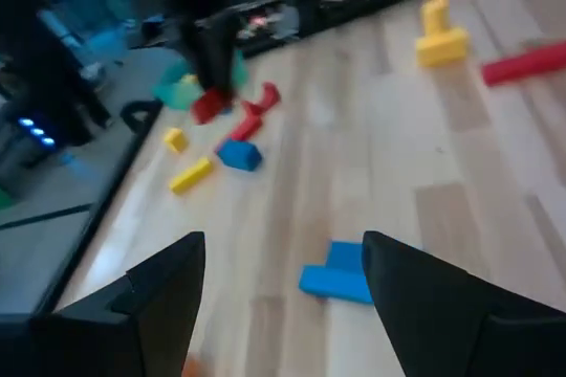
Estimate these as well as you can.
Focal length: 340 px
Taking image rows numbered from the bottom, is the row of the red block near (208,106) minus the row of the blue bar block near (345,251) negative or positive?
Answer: positive
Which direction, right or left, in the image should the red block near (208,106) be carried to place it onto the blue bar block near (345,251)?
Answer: right
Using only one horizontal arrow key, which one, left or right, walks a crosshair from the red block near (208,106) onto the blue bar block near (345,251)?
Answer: right
